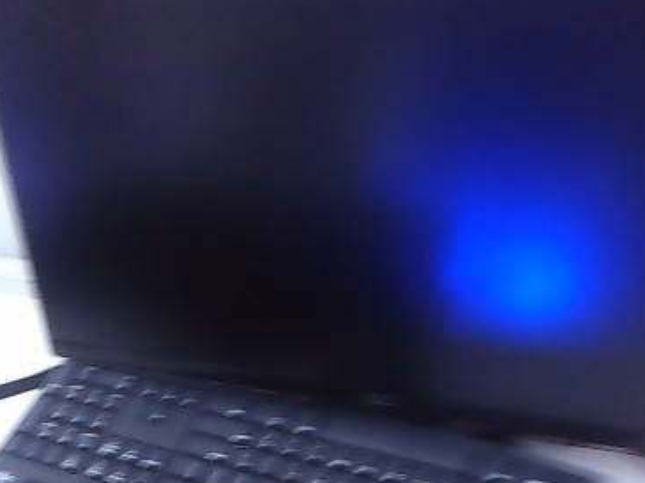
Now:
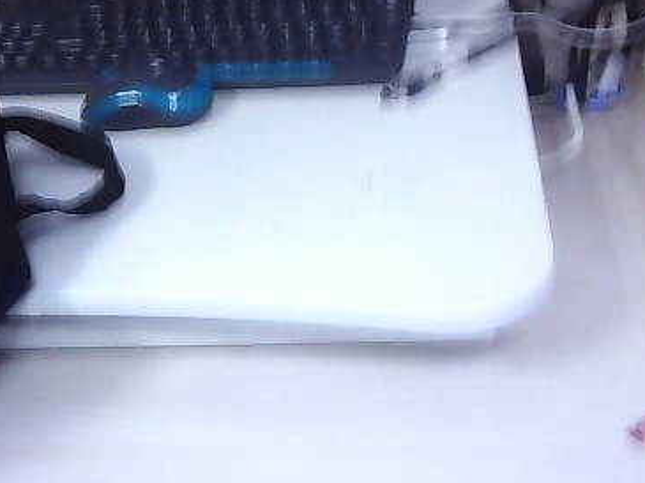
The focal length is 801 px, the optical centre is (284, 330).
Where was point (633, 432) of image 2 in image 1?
out of view
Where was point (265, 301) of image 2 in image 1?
out of view
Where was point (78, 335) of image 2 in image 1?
out of view
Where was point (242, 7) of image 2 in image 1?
out of view
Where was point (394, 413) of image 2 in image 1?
out of view
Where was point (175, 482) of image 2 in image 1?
out of view
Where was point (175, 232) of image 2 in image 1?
out of view
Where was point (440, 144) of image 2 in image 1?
out of view
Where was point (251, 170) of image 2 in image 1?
out of view
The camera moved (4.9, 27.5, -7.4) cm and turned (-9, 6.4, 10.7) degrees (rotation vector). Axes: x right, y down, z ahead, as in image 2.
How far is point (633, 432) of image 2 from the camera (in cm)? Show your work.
Same point in image 1: out of view, so can't triangulate
Depth by eye ≈ 38.6 cm
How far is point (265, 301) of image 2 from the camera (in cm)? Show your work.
Same point in image 1: out of view, so can't triangulate
Depth by eye ≈ 41.6 cm
